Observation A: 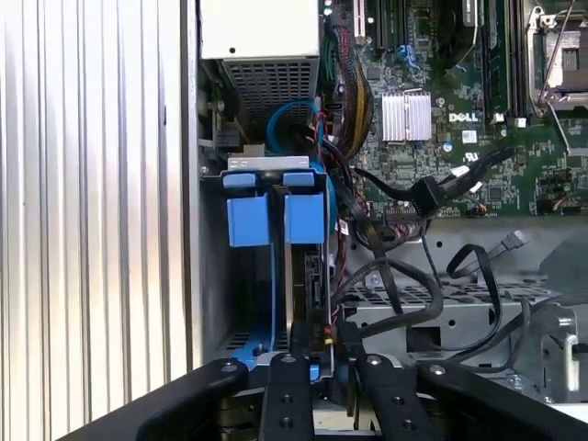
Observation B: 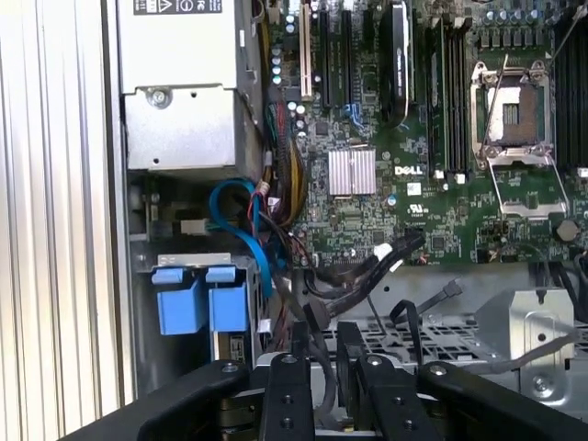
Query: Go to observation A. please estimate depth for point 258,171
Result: The depth is 19.7 cm.
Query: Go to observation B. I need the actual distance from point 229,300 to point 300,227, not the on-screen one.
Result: Estimated: 14.5 cm.
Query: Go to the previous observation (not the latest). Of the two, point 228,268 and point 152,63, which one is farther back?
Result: My answer is point 152,63.
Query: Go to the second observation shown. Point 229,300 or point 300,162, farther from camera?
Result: Point 300,162 is further away.
